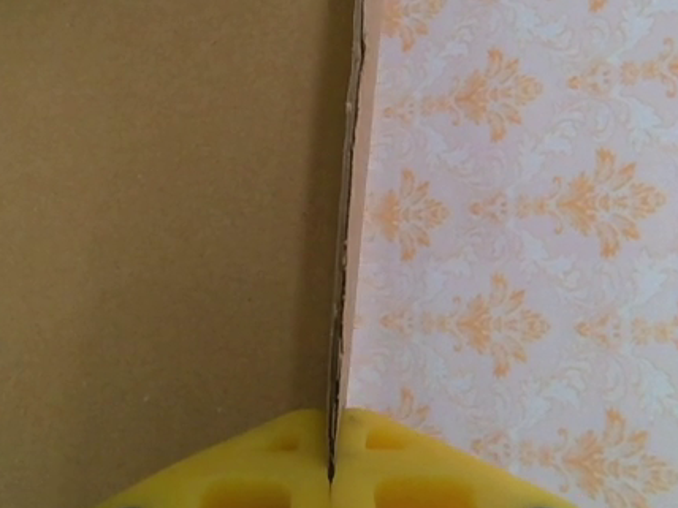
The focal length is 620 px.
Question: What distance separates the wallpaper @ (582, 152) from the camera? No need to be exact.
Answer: The depth is 0.35 m.

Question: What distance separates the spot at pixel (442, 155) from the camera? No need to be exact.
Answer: The depth is 0.40 m.

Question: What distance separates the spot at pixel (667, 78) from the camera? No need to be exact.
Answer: The depth is 0.33 m.

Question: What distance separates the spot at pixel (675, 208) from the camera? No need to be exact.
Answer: The depth is 0.33 m.

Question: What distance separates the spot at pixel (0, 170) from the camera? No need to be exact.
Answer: The depth is 0.18 m.

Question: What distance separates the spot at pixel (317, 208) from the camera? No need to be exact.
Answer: The depth is 0.15 m.

